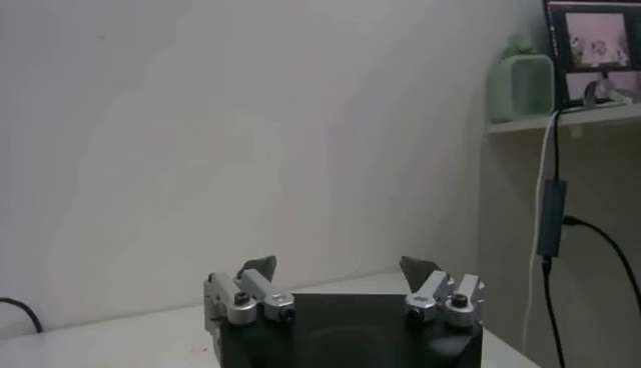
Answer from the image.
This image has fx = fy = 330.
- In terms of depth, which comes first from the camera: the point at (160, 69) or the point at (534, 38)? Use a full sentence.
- Of the point at (160, 69) and the point at (534, 38), the camera is closer to the point at (160, 69).
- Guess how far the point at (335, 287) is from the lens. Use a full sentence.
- The camera is separated from the point at (335, 287) by 24.1 in.
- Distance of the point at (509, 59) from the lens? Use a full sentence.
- The range from the camera to the point at (509, 59) is 25.1 in.
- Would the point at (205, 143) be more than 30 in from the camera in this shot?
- No
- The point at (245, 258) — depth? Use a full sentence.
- The distance from the camera to the point at (245, 258) is 23.2 in.
